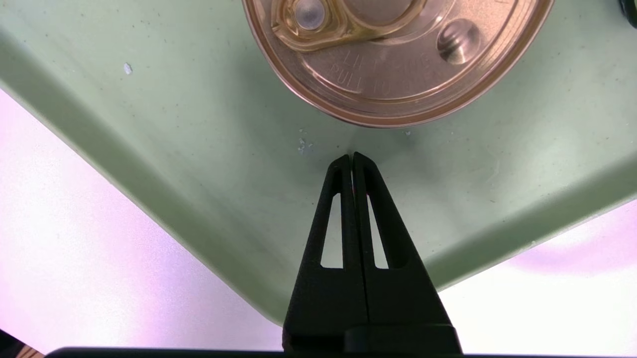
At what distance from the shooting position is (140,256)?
0.142 m

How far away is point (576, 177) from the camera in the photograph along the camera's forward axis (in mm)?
118

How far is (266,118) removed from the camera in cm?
11.1

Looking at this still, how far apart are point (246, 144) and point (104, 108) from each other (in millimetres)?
51

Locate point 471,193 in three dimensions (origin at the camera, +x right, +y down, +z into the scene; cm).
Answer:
(6.4, 0.5, 13.7)

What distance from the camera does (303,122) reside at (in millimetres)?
112

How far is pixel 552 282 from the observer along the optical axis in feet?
0.465

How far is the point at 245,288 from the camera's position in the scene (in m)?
0.139

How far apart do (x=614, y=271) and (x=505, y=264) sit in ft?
0.155

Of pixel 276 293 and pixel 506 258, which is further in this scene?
pixel 276 293

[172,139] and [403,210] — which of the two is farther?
[403,210]

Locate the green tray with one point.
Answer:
(163, 149)

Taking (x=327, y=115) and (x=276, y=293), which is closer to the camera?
(x=327, y=115)

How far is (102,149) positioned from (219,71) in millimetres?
52

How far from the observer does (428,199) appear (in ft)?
0.488

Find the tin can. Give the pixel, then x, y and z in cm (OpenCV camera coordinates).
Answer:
[397, 59], at (2.8, -4.5, 11.8)

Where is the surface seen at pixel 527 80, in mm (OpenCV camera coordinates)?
(79, -39, 123)

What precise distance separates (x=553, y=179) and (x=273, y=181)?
0.341ft

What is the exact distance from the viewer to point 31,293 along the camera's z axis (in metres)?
0.156
